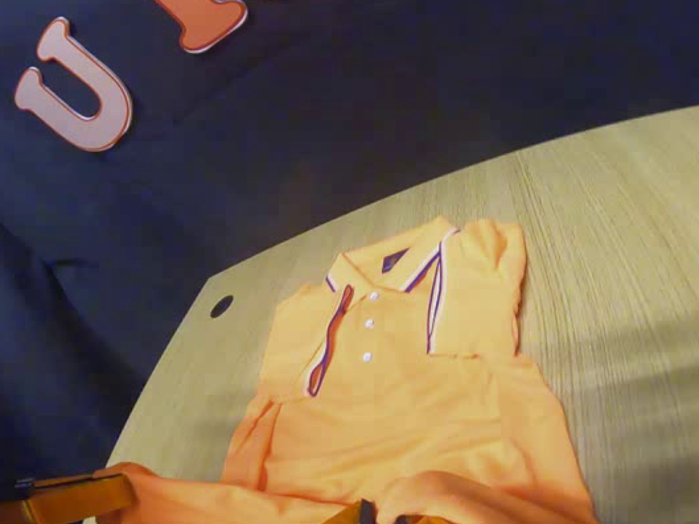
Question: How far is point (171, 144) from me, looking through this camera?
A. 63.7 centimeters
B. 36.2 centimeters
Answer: A.

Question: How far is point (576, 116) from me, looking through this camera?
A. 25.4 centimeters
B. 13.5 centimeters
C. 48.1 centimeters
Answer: C.

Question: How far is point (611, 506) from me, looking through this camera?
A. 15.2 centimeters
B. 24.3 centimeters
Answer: A.

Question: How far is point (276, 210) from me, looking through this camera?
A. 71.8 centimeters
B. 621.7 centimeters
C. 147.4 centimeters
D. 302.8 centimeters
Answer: A.

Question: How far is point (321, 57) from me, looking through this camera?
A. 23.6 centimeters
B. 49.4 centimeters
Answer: B.

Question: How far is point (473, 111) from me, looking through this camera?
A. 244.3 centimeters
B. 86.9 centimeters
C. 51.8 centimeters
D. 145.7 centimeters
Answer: C.

